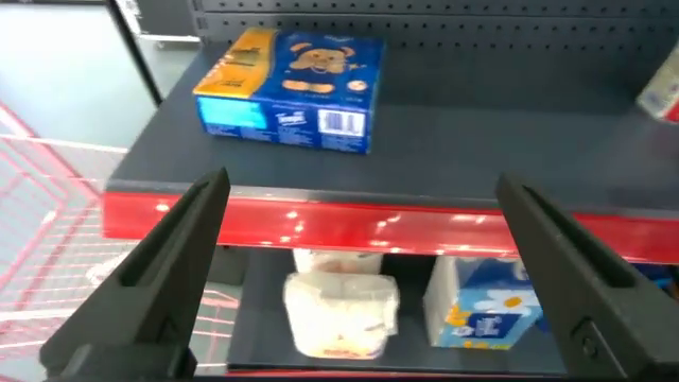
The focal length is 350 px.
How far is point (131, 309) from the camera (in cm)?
7.3
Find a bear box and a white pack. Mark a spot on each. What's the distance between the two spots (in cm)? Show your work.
Bear box: at (289, 92), depth ≈ 30.6 cm
White pack: at (340, 312), depth ≈ 50.9 cm
Gap across the image ≈ 26.3 cm
Depth gap = 50.9 - 30.6 = 20.3 cm
Distance = √(gap across the image² + depth gap²) = √(26.3² + 20.3²) = 33.2 cm
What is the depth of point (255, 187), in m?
0.293
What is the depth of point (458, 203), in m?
0.290
